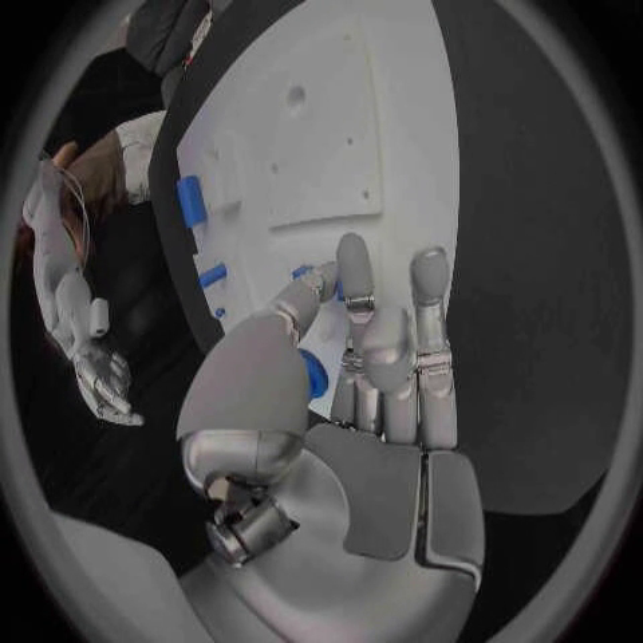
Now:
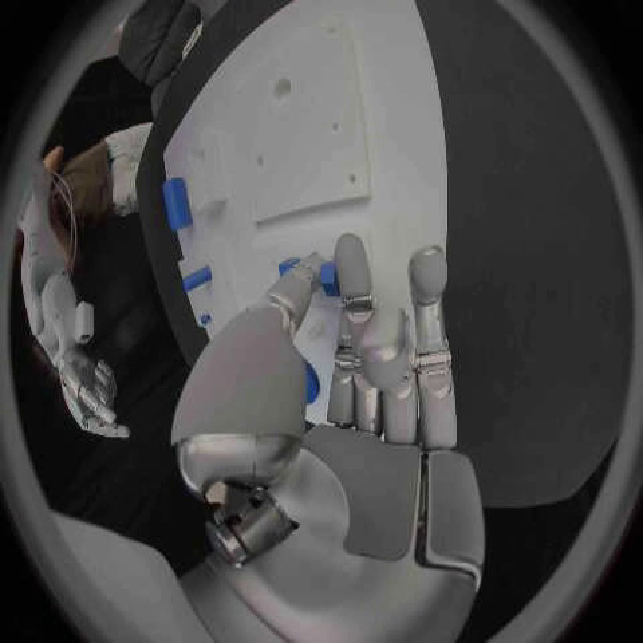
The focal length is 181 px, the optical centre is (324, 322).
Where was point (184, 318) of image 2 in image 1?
[198, 309]
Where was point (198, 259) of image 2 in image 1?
[213, 256]
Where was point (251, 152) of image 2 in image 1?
[265, 157]
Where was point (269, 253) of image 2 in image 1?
[284, 257]
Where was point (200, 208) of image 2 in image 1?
[215, 207]
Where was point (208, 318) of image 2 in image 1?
[222, 311]
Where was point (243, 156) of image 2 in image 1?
[257, 160]
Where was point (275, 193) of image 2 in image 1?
[290, 201]
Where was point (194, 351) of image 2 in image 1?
[208, 342]
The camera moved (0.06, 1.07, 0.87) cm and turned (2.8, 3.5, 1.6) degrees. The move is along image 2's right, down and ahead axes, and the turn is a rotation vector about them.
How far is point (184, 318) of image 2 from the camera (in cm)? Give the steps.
Match in image 1: (198, 309)
Lens distortion: too large to triangulate
Depth ≈ 42.7 cm
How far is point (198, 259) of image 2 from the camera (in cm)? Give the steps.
Match in image 1: (213, 256)
Lens distortion: too large to triangulate
Depth ≈ 22.4 cm
